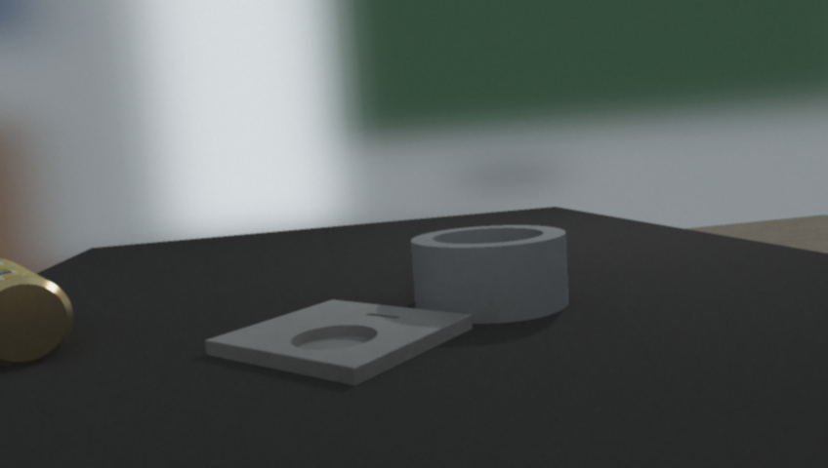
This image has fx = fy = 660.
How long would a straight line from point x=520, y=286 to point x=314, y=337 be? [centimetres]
12.9 cm
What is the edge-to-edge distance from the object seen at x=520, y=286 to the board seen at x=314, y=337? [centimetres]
0.7 cm
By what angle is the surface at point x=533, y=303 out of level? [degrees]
90°
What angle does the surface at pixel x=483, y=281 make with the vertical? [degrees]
0°
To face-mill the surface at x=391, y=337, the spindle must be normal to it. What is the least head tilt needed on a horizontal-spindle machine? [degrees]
90°
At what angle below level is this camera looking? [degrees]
7°
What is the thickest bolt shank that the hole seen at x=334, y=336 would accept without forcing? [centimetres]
4.9 cm
